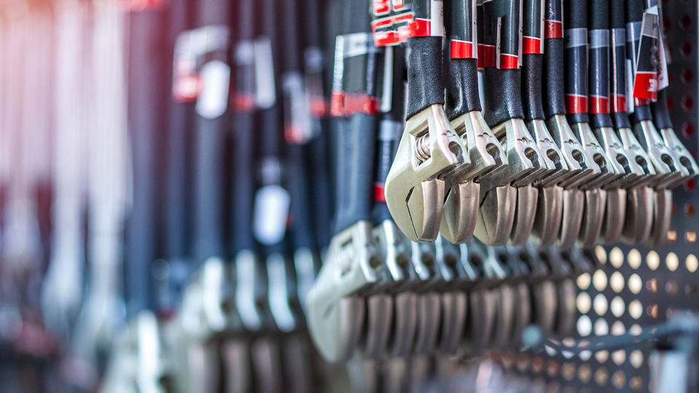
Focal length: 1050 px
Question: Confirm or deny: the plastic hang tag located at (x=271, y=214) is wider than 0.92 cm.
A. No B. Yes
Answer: B

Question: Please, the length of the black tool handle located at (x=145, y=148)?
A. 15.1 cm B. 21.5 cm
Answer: B

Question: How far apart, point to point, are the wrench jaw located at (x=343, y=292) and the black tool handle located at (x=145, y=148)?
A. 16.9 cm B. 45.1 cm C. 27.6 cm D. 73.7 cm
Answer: C

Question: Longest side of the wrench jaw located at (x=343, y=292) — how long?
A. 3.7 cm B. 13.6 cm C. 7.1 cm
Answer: C

